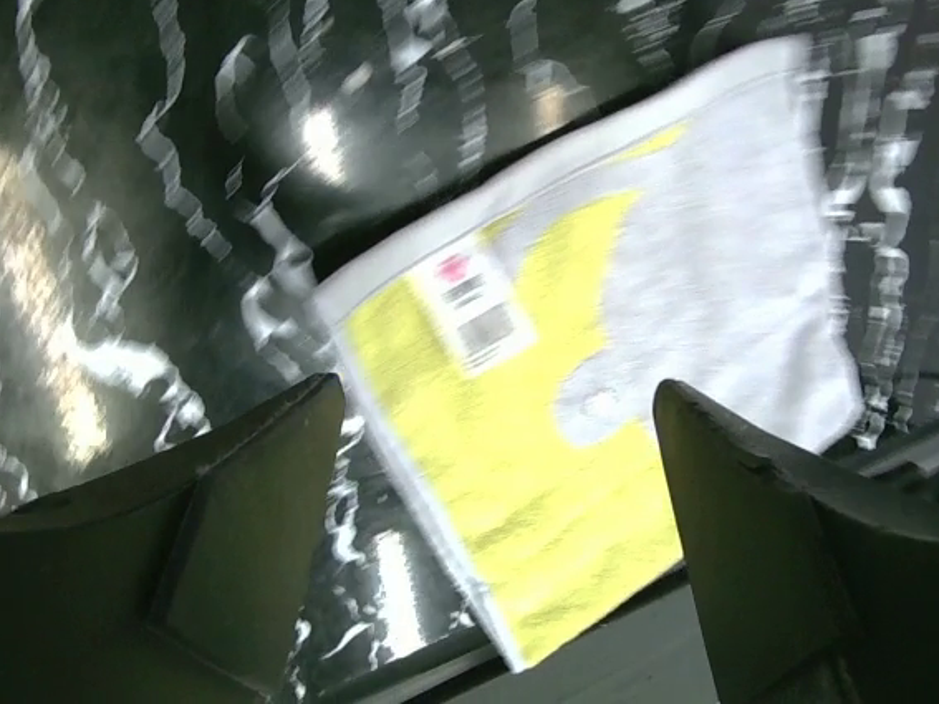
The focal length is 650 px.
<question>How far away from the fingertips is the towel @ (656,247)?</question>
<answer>roughly 161 millimetres</answer>
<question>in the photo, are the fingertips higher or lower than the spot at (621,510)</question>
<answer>higher</answer>
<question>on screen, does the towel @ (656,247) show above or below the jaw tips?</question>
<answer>above</answer>
